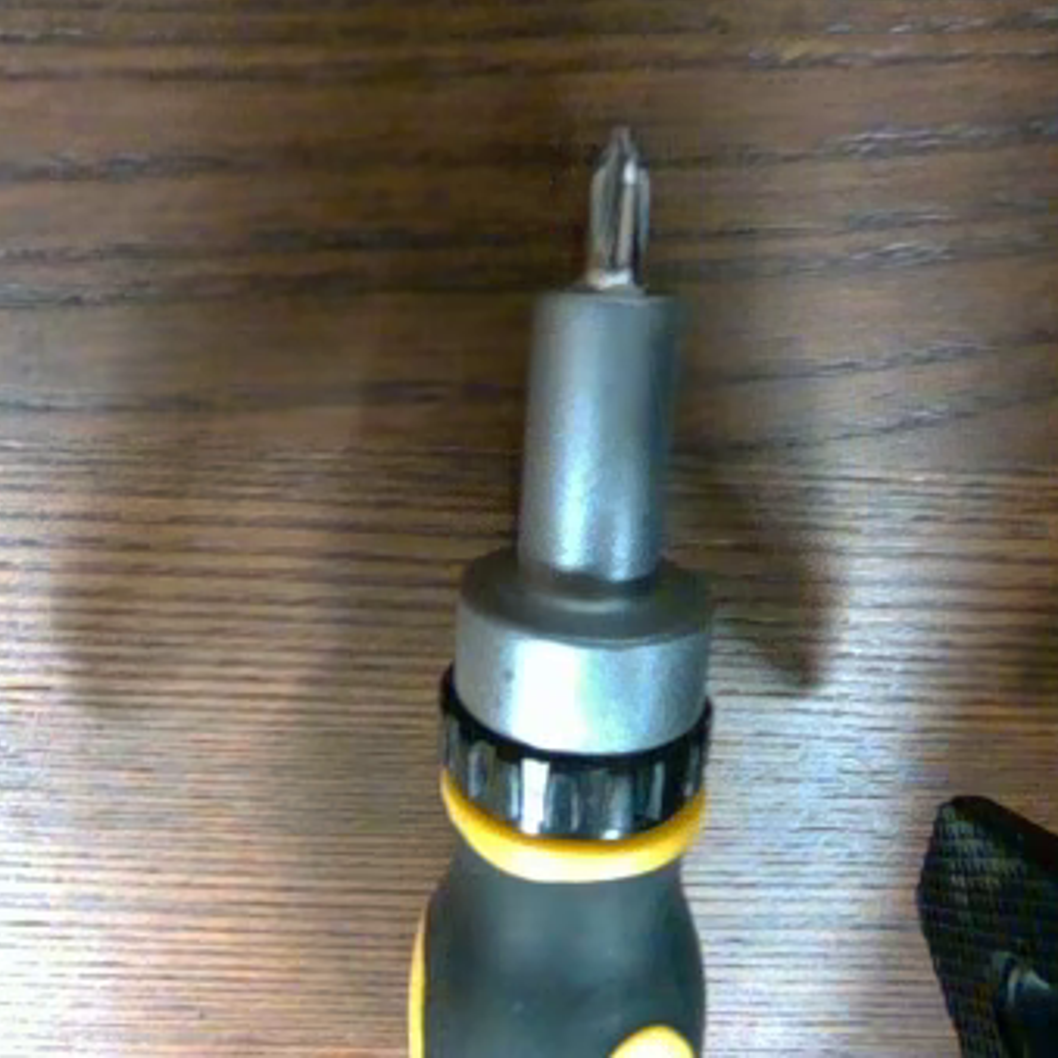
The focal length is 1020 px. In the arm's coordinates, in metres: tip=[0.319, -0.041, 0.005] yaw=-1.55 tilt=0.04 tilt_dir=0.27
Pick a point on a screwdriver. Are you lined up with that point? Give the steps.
Screwdriver: pixel (557, 975)
Where the gripper would land: (443, 856)
Error right in the picture ≈ 0.010 m
Error up in the picture ≈ -0.004 m
Picture right, in the arm's axes = (cos(yaw), sin(yaw)) = (cos(-1.55), sin(-1.55)) = (0.021, -1.000)
Picture up, in the arm's axes = (-sin(yaw), cos(yaw)) = (1.000, 0.021)
Move = error right × picture right + error up × picture up = 0.010 × (0.021, -1.000) + (-0.004) × (1.000, 0.021) = (-0.004, -0.010) m
Goal = tip + move = (0.319, -0.041) + (-0.004, -0.010) = (0.315, -0.051) m
Distance to move = √((-0.004)² + (-0.010)²) = 0.011 m
Lined up (within 0.02 m)? 0.011 < 0.02, so yes
